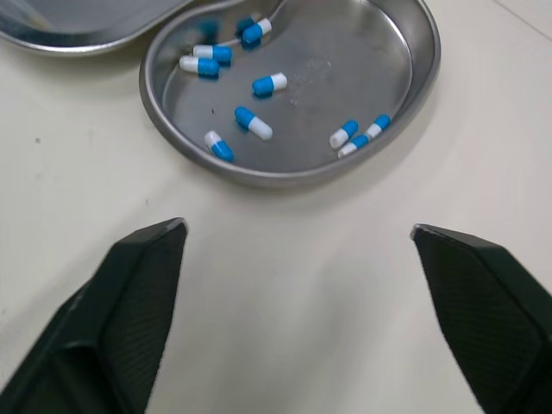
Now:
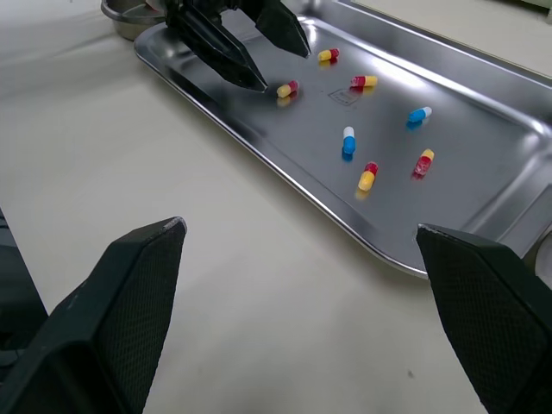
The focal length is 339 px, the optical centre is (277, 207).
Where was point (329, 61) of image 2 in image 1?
out of view
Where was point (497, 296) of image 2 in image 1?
on the gripper
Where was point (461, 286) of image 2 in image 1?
on the gripper
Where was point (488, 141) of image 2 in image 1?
out of view
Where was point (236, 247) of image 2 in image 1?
out of view
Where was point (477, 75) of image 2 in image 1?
out of view
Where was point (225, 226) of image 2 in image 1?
out of view
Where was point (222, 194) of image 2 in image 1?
out of view
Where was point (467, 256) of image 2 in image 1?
on the gripper
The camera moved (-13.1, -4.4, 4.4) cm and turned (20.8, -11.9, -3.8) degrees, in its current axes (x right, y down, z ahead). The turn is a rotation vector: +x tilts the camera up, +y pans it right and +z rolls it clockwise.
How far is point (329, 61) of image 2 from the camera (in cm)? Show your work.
Match in image 1: out of view, so can't triangulate
Depth: about 30.2 cm
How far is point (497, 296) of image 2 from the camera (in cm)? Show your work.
Match in image 1: it moves with the camera, so can't triangulate
Depth: about 6.6 cm
